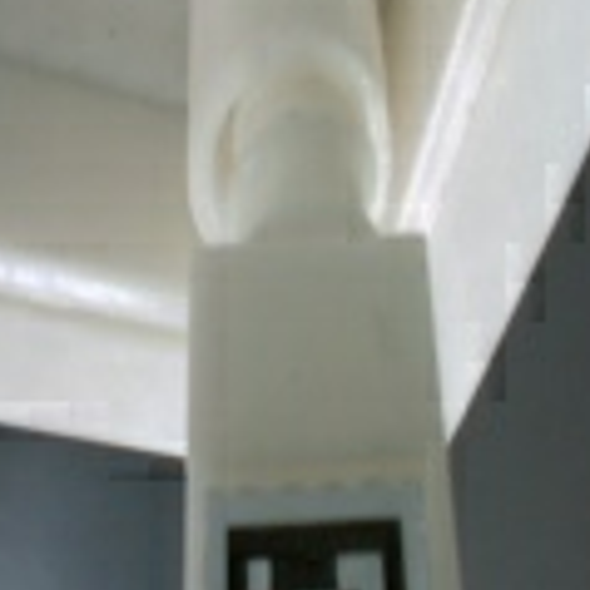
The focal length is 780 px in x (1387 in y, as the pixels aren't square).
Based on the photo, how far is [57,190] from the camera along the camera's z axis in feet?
0.440

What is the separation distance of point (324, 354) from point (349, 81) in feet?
0.102

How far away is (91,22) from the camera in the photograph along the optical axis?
141mm

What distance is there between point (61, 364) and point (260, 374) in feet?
0.236

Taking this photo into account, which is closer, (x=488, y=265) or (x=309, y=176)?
(x=309, y=176)

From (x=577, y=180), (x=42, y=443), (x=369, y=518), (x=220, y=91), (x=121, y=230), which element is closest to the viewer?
(x=369, y=518)

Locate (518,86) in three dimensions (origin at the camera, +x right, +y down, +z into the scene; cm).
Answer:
(3.4, -1.8, 12.0)

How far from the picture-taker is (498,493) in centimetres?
22.5

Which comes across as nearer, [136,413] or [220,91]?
[220,91]

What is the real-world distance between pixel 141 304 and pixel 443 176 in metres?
0.053

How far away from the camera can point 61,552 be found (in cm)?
22.5

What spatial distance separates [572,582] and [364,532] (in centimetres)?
19.7

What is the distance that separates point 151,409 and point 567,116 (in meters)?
0.079

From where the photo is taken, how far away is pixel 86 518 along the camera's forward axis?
0.715 ft

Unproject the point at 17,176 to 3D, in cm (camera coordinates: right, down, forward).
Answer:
(-4.7, -1.1, 13.3)

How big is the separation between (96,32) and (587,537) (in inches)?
6.77

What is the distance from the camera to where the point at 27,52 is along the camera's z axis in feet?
0.466

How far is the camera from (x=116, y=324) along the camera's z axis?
0.138 metres

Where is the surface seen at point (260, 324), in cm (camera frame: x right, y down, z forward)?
(-0.4, 0.2, 8.3)

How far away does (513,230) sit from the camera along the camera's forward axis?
134 millimetres

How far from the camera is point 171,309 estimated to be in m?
0.136

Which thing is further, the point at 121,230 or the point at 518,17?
the point at 121,230

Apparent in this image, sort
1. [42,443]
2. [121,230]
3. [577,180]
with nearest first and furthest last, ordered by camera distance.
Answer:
1. [121,230]
2. [577,180]
3. [42,443]
